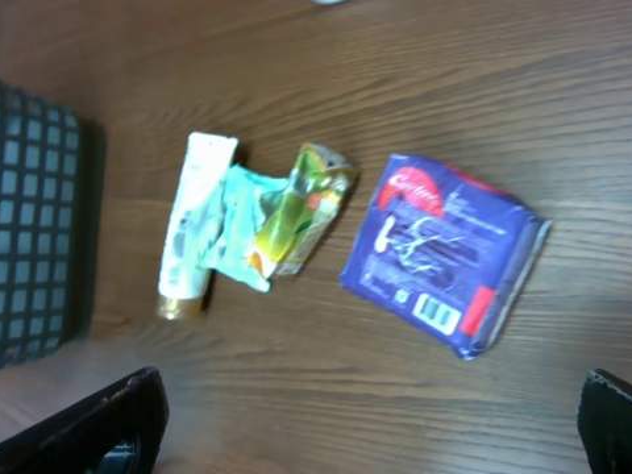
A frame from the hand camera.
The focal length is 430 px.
Turning the photo upside down by spinning it 180 degrees, on which side would the barcode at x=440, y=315 appear, left or right?

Left

Because of the barcode, which side of the frame is the safe lane, left or right?

Left

